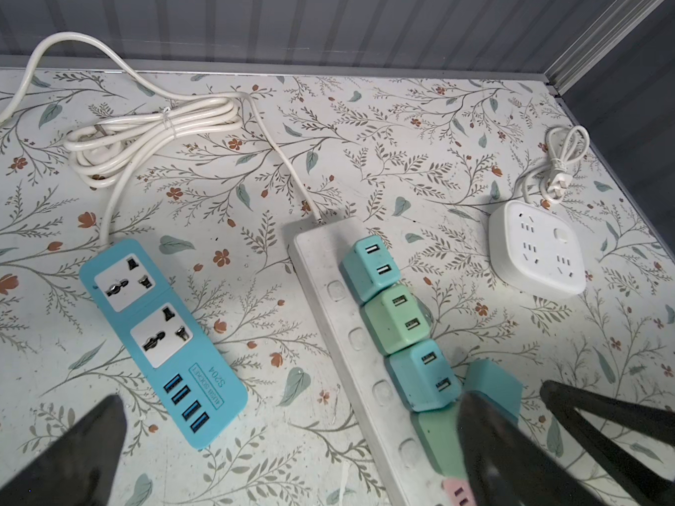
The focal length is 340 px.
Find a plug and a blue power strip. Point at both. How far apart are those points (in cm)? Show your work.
Plug: pixel (421, 372), depth ≈ 23.8 cm
Blue power strip: pixel (199, 388), depth ≈ 24.2 cm
Difference across the image ≈ 15.9 cm
Depth difference = 24.2 - 23.8 = 0.4 cm
Total distance = √(difference across the image² + depth difference²) = √(15.9² + 0.4²) = 15.9 cm
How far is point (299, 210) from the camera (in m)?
0.37
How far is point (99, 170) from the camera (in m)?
0.31
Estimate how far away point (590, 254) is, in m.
0.43
